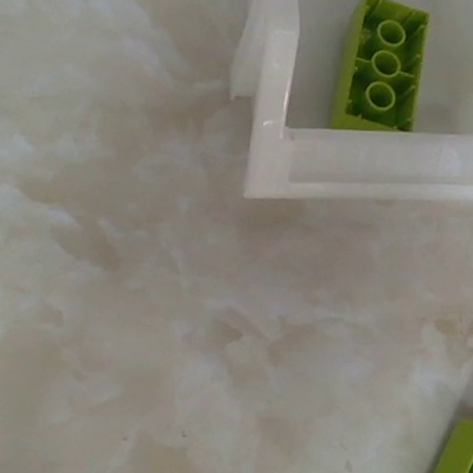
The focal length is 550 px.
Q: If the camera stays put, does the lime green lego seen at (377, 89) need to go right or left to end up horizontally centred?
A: left
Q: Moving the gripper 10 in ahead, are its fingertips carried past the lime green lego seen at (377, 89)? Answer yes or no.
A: yes
